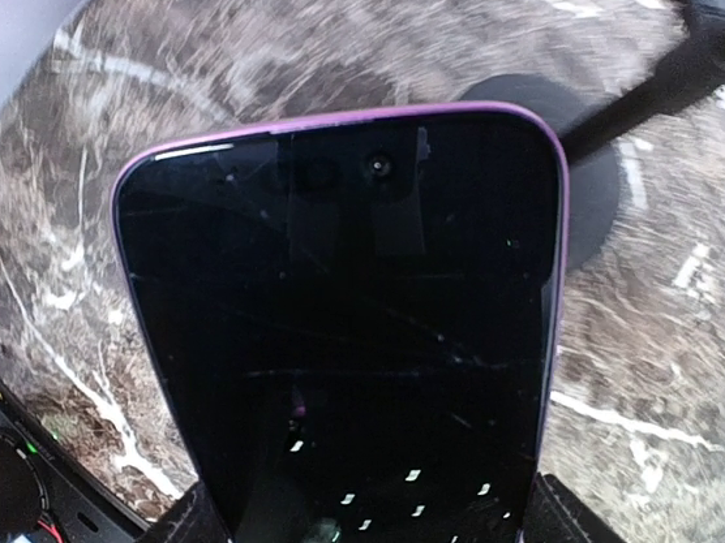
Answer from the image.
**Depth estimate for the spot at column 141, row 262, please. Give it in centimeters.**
The spot at column 141, row 262 sits about 6.4 cm away.

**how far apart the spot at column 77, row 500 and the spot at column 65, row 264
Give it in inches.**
approx 5.5 in

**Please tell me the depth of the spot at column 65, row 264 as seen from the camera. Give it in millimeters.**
It's 216 mm away.

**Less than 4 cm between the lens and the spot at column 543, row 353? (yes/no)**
No.

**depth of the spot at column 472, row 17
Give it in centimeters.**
Around 23.2 cm.

